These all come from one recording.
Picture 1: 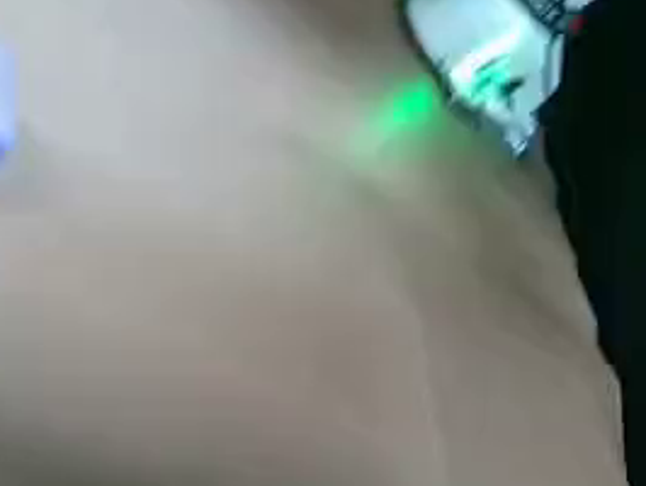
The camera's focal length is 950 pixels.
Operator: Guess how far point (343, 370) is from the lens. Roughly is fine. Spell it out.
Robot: Sixty-eight centimetres
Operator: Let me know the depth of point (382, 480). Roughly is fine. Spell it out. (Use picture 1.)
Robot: Sixty-five centimetres
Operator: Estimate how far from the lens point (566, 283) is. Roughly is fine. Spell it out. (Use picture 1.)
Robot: One hundred seven centimetres
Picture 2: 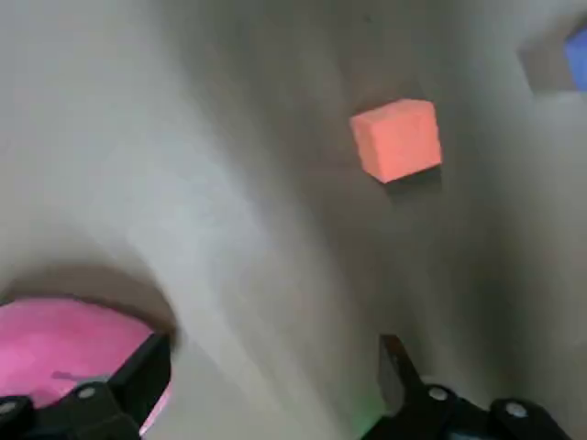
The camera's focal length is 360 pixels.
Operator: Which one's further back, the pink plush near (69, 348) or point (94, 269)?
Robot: Point (94, 269)
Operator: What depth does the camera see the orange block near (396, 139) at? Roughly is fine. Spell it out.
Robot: Thirty-three centimetres
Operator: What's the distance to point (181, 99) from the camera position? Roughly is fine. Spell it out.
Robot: Thirty-four centimetres
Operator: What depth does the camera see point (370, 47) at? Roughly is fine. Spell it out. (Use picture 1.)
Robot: One hundred centimetres
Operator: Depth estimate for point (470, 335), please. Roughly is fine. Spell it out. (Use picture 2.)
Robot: Fifty-three centimetres
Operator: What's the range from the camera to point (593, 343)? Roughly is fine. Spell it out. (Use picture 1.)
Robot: One hundred four centimetres
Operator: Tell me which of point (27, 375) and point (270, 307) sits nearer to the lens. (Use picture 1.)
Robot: Point (27, 375)
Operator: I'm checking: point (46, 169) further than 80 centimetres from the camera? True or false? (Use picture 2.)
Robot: False
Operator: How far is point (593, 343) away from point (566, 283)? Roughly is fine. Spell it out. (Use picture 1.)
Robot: Seven centimetres
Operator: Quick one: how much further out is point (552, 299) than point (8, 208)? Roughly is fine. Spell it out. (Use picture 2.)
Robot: Eighteen centimetres
